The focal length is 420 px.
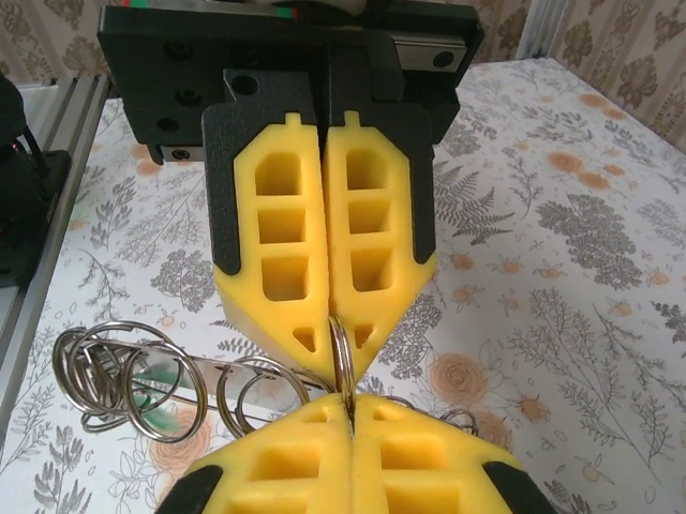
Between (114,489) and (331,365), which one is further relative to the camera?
(114,489)

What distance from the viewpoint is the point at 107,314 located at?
0.340m

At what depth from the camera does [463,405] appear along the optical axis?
0.293 m

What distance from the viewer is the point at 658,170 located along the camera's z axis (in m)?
0.484

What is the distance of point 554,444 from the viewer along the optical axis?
0.900 feet

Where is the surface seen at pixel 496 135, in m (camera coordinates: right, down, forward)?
(0.192, -0.155, 0.532)

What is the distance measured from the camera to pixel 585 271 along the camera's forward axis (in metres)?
0.378

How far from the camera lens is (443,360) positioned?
1.036 ft

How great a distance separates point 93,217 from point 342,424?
1.414 feet

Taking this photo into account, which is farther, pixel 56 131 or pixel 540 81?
pixel 540 81

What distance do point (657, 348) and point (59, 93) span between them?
2.527 ft

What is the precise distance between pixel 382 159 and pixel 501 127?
503mm

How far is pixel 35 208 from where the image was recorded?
1.330 feet

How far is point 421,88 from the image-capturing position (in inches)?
5.44

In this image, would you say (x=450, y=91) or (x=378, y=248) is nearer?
(x=378, y=248)

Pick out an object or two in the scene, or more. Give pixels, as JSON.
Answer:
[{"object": "keyring", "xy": [341, 358]}]

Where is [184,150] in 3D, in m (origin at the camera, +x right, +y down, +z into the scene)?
(-0.051, -0.034, 0.133)

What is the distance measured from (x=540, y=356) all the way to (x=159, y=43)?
32.0 centimetres
